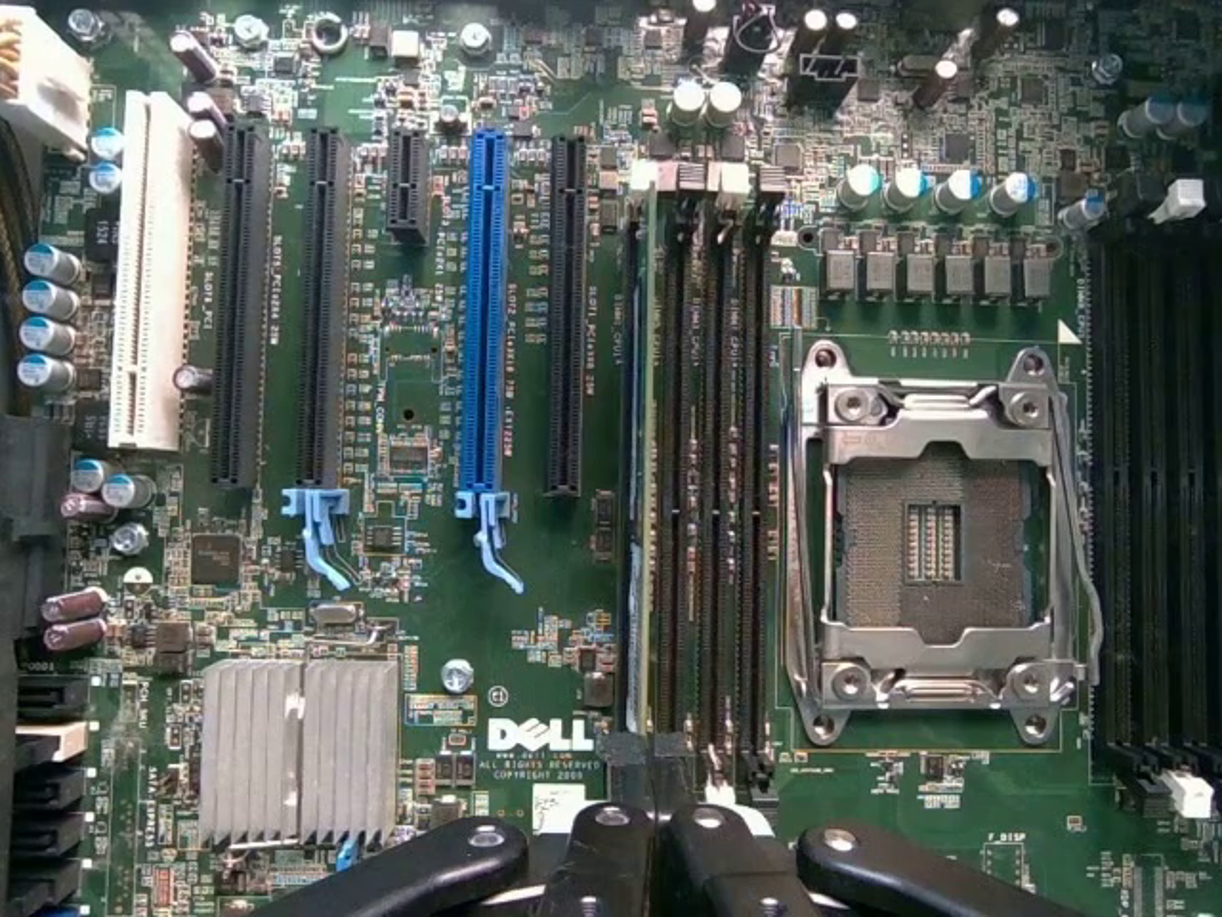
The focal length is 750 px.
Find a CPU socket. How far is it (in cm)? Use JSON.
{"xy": [930, 539], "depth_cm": 19.4}
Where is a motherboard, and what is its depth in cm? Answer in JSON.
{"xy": [531, 396], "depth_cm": 19.4}
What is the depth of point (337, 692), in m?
0.183
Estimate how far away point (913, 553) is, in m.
0.193
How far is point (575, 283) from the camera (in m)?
0.191
